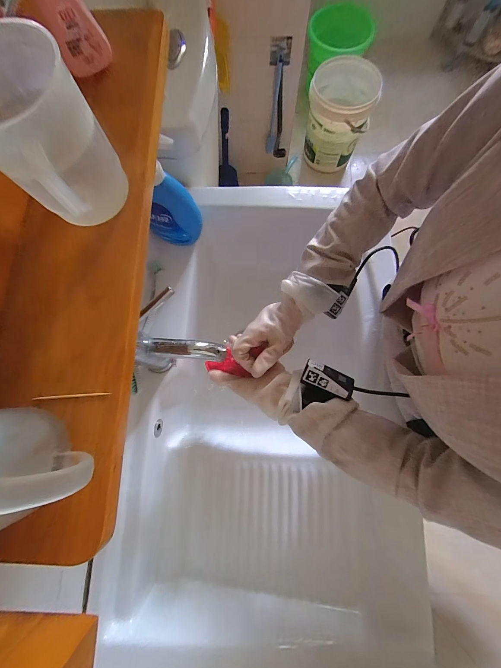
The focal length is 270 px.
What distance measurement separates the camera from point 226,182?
5.102 feet

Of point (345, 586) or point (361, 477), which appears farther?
point (345, 586)

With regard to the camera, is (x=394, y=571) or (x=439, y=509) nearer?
(x=439, y=509)

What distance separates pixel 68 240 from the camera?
248 millimetres

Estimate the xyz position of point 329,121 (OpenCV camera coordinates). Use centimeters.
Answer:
(37.4, -100.2, 127.2)

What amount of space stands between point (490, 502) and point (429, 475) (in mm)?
59

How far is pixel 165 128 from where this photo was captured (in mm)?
467

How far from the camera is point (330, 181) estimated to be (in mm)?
1654

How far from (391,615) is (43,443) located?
0.553m

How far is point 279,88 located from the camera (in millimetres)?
1125

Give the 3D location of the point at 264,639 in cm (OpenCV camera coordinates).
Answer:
(2.2, 45.8, 40.5)

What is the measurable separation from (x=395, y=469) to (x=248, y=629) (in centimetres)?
35.7

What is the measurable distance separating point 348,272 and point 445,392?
0.211 m

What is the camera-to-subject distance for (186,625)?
1.349ft

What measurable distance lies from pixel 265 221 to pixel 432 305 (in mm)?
416

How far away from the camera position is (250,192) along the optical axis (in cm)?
56.3

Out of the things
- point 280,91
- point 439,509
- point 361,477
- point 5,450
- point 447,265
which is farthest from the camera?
point 280,91

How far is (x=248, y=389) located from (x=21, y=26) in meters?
0.390

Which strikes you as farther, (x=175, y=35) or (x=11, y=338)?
(x=175, y=35)

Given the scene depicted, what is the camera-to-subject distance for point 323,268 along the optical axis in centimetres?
37.6

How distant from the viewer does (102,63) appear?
0.284 metres

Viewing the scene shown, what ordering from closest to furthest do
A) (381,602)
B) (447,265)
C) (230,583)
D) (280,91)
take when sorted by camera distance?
(447,265) → (381,602) → (230,583) → (280,91)

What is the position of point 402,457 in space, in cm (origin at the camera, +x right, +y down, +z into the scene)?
(17.4, 14.2, 30.9)
